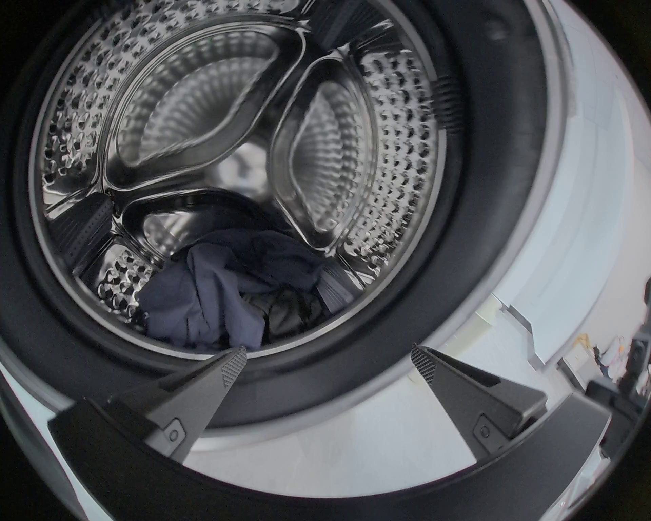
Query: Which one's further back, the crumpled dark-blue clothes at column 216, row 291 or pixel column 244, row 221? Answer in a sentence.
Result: Of the two, the crumpled dark-blue clothes at column 216, row 291 and pixel column 244, row 221, the farther is pixel column 244, row 221.
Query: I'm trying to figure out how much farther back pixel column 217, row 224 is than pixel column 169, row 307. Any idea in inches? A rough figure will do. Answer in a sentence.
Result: The depth offset of pixel column 217, row 224 relative to pixel column 169, row 307 is 4 inches.
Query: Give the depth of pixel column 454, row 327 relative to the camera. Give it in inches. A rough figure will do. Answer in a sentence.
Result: From the lens, pixel column 454, row 327 is about 5 inches away.
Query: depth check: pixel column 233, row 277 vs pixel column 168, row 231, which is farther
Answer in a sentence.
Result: Ranking pixel column 233, row 277 and pixel column 168, row 231 by depth, the farther comes out as pixel column 168, row 231.
